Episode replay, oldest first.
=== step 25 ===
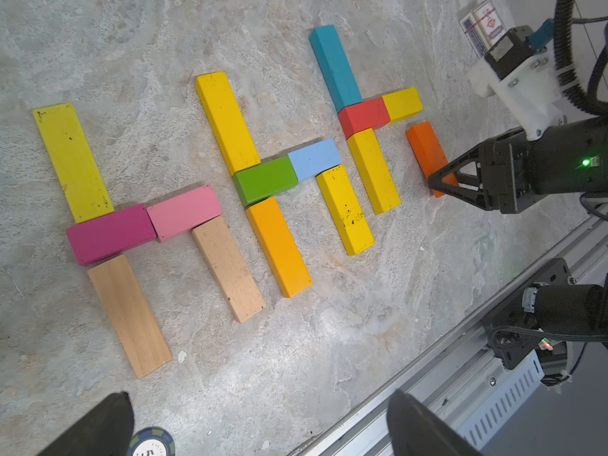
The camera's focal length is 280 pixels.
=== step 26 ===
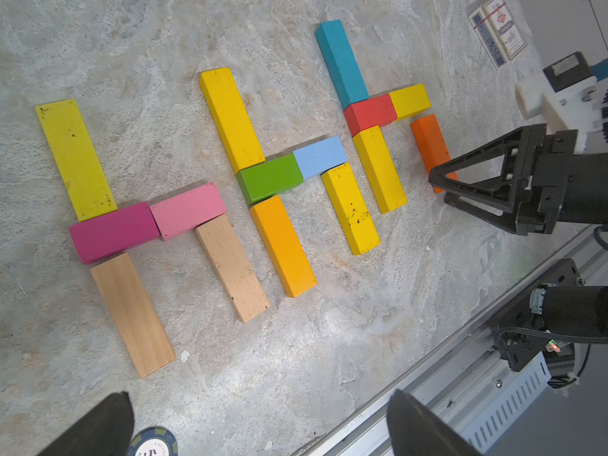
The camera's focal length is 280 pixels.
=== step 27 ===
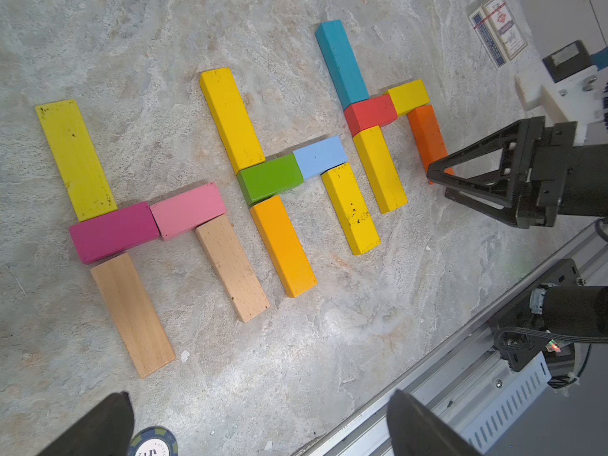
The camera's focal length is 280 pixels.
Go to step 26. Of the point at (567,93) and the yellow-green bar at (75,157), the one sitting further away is the point at (567,93).
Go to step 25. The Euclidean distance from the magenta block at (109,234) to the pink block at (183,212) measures 61 mm.
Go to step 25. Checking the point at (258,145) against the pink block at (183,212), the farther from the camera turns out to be the point at (258,145).
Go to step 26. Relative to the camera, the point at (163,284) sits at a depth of 216 mm.
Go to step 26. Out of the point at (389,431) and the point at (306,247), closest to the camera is the point at (389,431).
